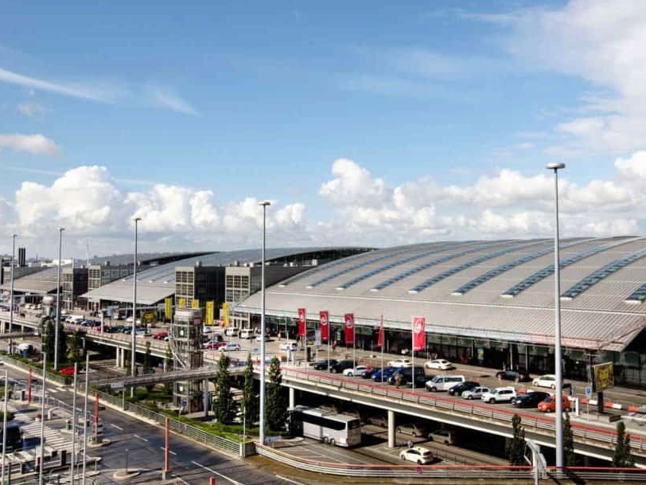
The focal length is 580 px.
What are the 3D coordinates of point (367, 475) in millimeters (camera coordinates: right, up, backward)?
(2711, -13886, -34805)

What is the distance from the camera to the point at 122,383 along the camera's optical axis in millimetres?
61999

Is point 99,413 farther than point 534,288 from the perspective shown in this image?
No

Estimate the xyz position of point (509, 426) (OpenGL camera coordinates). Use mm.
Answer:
(13888, -13682, -42755)

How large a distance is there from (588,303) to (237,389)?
4326 cm

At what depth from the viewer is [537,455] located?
2902cm

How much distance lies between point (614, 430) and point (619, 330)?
66.4ft

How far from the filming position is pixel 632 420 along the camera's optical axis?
43.0 meters

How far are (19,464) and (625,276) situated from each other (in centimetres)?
6376

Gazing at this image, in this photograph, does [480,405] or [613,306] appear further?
[613,306]

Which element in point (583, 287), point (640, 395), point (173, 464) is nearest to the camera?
point (173, 464)

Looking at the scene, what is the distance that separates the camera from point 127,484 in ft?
125

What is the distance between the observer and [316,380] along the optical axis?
60889mm

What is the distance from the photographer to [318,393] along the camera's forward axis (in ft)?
195

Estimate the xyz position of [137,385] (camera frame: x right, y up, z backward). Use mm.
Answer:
(-19996, -15402, -64090)

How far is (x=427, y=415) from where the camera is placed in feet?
158

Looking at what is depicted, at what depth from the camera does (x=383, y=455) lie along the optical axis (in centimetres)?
4916

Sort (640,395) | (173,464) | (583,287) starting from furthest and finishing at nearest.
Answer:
(583,287), (640,395), (173,464)

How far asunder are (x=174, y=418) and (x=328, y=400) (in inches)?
750

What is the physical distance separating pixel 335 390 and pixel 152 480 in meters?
23.2

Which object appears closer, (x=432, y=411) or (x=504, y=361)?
(x=432, y=411)

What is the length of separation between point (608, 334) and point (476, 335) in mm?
15128

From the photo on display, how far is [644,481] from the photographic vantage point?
30331 millimetres
